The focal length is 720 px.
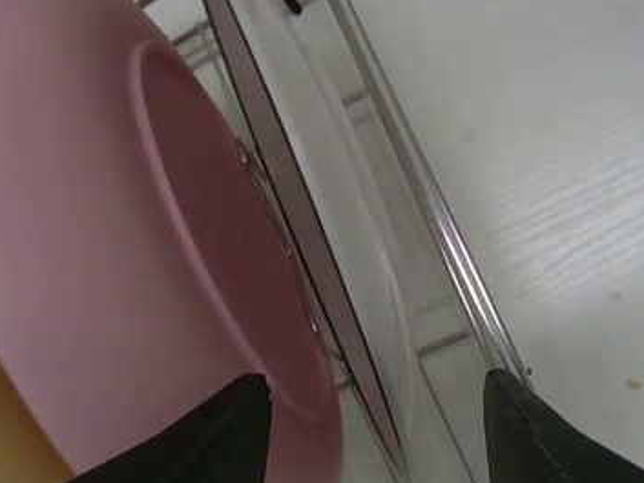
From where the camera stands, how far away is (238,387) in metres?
0.132

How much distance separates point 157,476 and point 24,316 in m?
0.055

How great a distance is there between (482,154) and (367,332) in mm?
177

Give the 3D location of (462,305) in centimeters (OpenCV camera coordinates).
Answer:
(6.1, 2.8, 30.6)

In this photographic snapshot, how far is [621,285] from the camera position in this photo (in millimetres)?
286

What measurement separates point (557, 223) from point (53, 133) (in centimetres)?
21.1

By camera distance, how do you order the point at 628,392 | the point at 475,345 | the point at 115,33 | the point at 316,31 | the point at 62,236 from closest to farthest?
the point at 62,236, the point at 115,33, the point at 628,392, the point at 475,345, the point at 316,31

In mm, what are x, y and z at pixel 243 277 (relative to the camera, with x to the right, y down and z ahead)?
(-21, 10, 202)

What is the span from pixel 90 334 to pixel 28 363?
0.038 feet

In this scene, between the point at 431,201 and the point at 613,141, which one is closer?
the point at 613,141

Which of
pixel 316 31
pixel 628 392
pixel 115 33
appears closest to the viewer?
pixel 115 33

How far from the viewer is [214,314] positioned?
16.3cm

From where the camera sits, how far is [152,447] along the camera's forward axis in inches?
4.07

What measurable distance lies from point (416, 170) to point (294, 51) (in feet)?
0.524

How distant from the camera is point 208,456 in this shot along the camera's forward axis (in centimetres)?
10.2

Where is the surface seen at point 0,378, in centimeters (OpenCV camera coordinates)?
(-6.8, 3.0, 16.0)

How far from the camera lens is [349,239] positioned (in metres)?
0.152

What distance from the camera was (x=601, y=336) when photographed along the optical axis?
0.286 metres

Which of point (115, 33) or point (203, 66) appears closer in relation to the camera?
point (115, 33)

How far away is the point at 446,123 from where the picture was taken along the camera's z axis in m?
0.314

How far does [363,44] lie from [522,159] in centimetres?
8.9

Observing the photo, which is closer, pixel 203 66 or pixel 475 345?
pixel 475 345

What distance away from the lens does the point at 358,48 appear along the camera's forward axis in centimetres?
33.0
